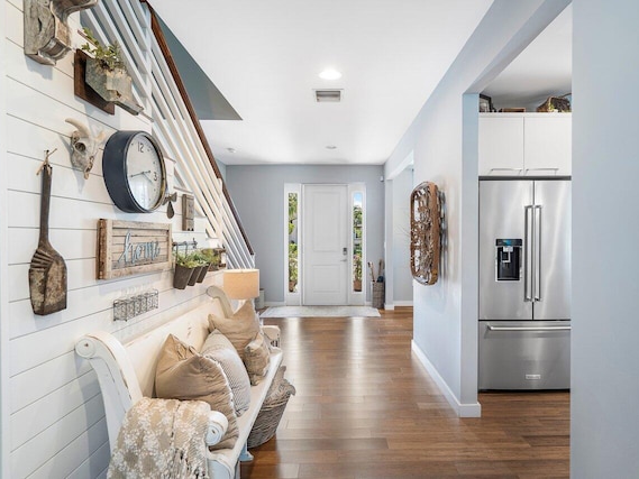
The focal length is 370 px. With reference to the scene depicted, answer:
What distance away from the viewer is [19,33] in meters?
1.21

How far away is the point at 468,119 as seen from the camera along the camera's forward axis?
2720mm

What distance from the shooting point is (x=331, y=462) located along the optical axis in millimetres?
2218

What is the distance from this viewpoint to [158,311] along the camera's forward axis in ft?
6.96

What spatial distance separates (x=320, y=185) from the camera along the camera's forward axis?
7.07 metres

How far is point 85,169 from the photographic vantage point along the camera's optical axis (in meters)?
1.50

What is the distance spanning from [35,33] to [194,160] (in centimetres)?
154

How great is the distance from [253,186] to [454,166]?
4.75 m

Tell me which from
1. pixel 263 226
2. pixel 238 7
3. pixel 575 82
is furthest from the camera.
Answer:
pixel 263 226

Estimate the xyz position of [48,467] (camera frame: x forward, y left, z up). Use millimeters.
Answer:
(1348, 950, -801)

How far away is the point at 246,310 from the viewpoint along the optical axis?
2.50m

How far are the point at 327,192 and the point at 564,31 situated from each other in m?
4.96

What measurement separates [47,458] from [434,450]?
6.59ft

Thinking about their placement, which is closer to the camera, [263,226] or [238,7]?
[238,7]

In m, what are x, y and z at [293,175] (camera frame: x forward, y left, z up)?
(7.03, 0.48, 1.20)

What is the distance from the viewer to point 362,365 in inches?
152

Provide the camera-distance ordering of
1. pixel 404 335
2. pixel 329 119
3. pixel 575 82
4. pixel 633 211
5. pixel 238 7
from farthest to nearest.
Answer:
pixel 404 335, pixel 329 119, pixel 238 7, pixel 575 82, pixel 633 211

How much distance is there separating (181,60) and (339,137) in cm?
211

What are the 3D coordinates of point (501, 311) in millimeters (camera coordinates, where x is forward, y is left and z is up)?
(3078, -1519, -599)

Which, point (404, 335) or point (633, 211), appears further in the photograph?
point (404, 335)

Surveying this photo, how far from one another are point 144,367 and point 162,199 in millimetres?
832

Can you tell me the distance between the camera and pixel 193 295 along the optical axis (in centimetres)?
259

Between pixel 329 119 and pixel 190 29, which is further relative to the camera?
pixel 329 119
